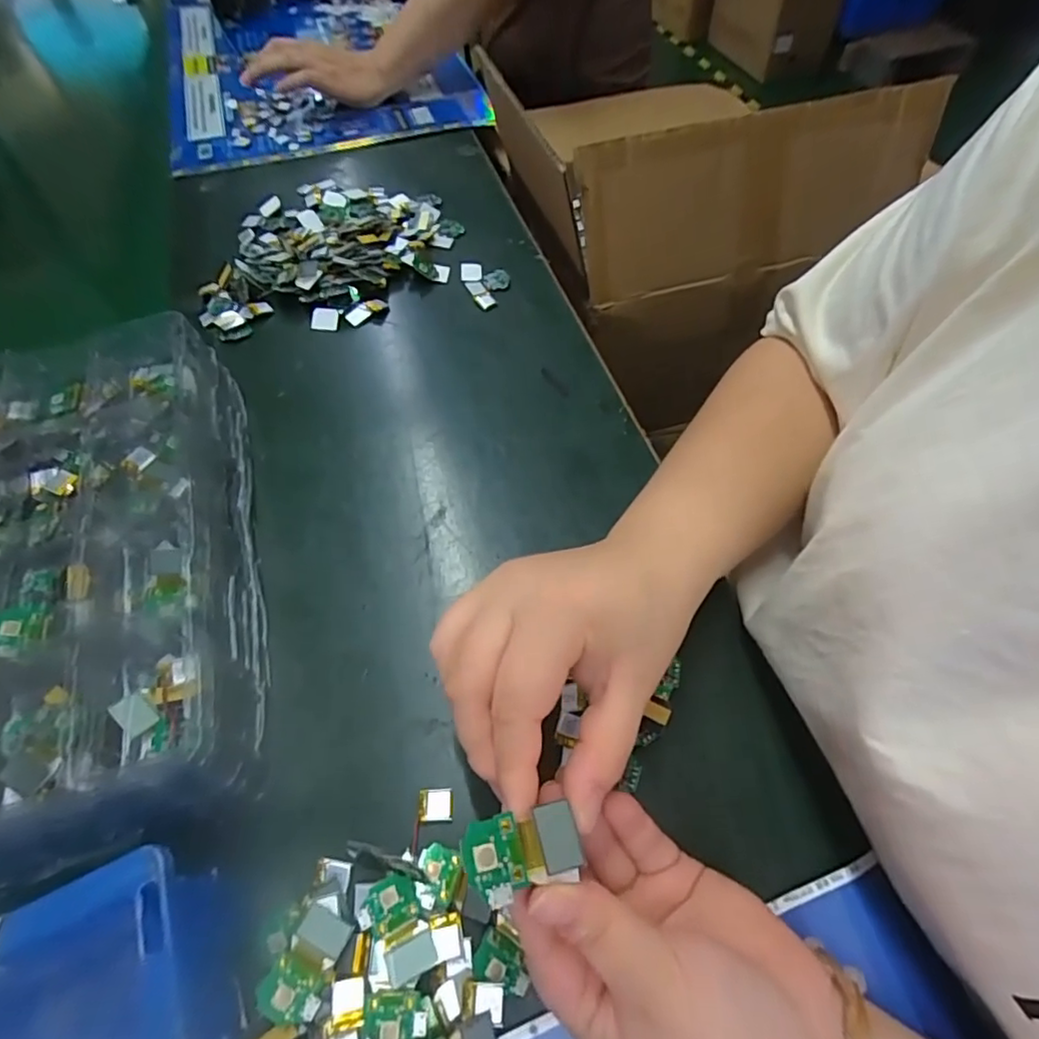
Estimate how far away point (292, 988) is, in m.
0.23
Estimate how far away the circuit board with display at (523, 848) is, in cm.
18.8
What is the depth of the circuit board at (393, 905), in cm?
25.2
